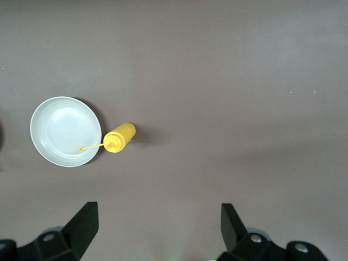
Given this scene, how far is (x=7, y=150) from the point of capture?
0.617 meters

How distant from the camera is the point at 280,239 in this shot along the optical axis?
2.153 feet

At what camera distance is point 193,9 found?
536 mm

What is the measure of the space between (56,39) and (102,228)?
56.7 cm

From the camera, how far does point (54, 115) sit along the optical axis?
590 mm

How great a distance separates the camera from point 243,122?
589 mm

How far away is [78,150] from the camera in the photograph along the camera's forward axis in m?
0.609

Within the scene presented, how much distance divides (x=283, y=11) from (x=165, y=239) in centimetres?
73.3

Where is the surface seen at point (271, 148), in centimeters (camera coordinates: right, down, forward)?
(27.7, 5.0, 60.2)

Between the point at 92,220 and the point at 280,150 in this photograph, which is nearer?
the point at 92,220

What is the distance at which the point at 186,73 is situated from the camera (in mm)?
566

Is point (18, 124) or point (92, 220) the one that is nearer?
point (92, 220)

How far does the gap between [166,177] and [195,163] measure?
0.097 m

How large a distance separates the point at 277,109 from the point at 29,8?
70.9 centimetres

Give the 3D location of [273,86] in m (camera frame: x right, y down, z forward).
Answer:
(0.266, -0.122, 0.569)

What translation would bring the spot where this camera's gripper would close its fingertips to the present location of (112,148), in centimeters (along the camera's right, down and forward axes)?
(-12.5, -2.4, 28.6)

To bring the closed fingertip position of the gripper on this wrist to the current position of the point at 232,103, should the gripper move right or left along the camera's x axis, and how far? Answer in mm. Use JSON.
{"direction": "right", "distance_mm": 168}

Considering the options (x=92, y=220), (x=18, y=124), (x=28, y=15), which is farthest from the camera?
(x=18, y=124)

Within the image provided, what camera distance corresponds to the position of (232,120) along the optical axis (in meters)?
0.588

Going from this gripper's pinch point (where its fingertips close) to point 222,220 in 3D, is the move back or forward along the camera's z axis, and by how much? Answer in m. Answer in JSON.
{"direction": "back", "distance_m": 0.023}

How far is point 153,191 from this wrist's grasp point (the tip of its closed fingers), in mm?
489

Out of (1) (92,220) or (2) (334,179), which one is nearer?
(1) (92,220)

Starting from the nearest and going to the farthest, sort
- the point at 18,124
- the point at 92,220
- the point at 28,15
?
the point at 92,220 → the point at 28,15 → the point at 18,124

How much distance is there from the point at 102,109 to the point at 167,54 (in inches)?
9.16

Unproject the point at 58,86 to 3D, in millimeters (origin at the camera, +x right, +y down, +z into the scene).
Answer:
(-324, -124, 579)

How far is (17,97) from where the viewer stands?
0.587m

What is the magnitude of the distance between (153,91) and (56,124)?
0.960 feet
